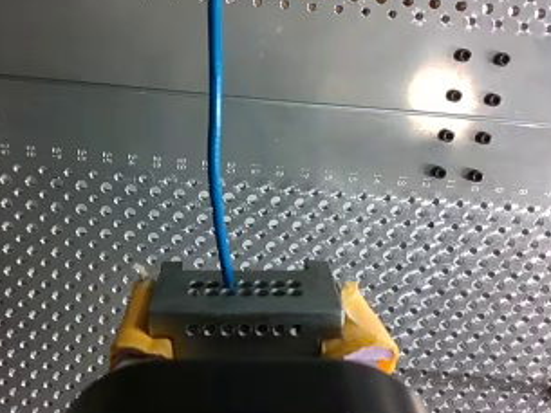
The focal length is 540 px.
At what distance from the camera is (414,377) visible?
0.51m

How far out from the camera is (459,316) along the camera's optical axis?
49.4cm

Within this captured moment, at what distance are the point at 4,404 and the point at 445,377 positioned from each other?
408 millimetres

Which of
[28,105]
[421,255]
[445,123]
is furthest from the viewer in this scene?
[421,255]

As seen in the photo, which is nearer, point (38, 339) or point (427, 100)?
point (427, 100)

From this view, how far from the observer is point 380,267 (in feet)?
1.55

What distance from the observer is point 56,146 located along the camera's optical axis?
1.391 feet

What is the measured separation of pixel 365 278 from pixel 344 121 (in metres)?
0.14

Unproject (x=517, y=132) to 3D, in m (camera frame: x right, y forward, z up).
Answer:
(0.190, 0.449, 0.058)

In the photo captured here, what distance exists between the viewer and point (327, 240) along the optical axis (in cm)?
46.3

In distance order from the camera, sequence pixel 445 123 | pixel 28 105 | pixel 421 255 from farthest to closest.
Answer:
pixel 421 255, pixel 445 123, pixel 28 105

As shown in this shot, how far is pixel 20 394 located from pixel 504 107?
483mm

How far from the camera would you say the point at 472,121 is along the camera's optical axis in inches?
17.48

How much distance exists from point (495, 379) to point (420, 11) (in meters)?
0.33

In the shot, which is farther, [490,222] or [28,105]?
[490,222]

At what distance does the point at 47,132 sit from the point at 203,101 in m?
0.12

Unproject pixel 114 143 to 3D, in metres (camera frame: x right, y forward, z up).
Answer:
(-0.128, 0.426, 0.050)

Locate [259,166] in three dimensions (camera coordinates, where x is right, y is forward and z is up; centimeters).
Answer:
(-1.3, 44.1, 3.2)

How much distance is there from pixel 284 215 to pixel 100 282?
0.17 m

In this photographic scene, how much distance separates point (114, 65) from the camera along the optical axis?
411mm

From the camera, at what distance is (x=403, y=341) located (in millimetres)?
495

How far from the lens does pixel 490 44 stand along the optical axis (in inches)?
16.86

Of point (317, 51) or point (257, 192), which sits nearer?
point (317, 51)
